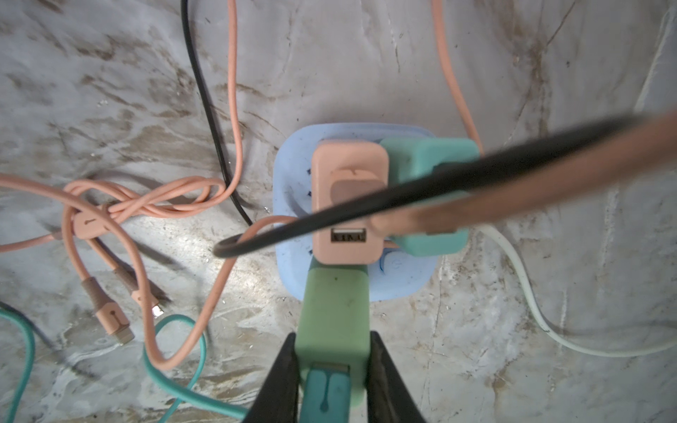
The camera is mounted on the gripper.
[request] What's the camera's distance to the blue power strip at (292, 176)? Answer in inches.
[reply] 4.8
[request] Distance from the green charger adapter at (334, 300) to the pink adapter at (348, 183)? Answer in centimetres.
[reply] 4.2
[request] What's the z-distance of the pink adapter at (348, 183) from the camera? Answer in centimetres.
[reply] 7.4
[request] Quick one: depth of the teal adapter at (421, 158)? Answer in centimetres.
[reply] 7.9
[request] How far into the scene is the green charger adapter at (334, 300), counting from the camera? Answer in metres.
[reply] 0.088
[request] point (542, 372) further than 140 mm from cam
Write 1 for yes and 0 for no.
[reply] 1
